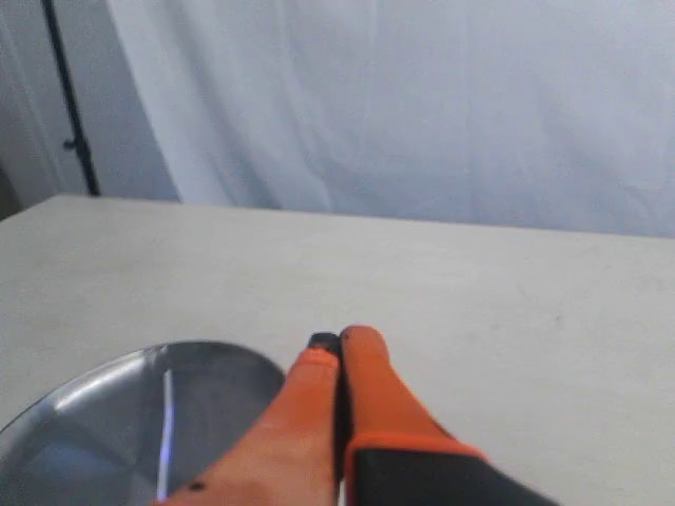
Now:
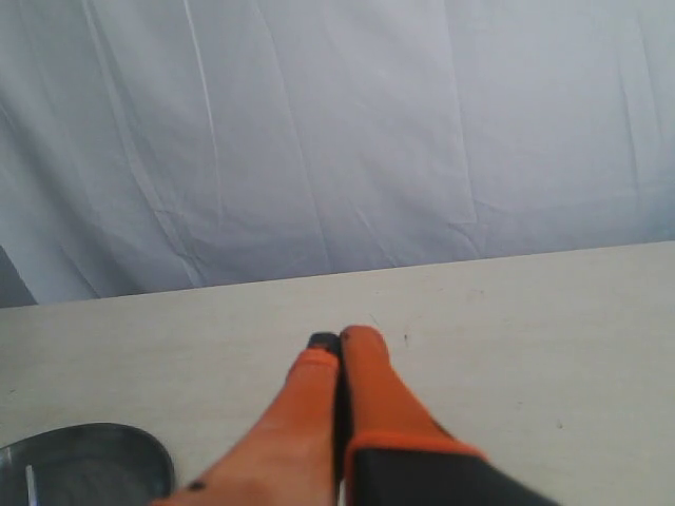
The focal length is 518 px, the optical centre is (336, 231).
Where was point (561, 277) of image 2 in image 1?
out of view
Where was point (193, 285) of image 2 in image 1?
[326, 208]
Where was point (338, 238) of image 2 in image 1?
[486, 183]
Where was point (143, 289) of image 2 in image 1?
[277, 202]
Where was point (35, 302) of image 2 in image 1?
[179, 198]
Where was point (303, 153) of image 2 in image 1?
[465, 83]
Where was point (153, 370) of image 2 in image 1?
[284, 296]
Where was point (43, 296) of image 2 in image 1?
[187, 194]
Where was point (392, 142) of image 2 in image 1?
[578, 82]
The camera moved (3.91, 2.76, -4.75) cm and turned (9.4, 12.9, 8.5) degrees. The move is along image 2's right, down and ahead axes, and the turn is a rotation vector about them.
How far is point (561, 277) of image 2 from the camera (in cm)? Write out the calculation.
Same point in image 1: out of view, so can't triangulate
Estimated depth ~ 59.9 cm
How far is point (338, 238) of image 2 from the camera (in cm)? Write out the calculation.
Same point in image 1: (486, 183)
Lens distortion: small
With the camera's turn undone = (486, 183) rotated by (-9.4, -12.9, -8.5) degrees = (363, 256)
Shift in x = 363 - 338 = 25 px
Pixels from centre = 363 - 336 = 27 px
Depth = (focal length * move right - pixels from centre * move ahead) / shift = (518 * 3.91 - 27 * (-4.75)) / 25 = (2025.38 - (-128.25)) / 25 = 2153.63 / 25 = 86.1 cm
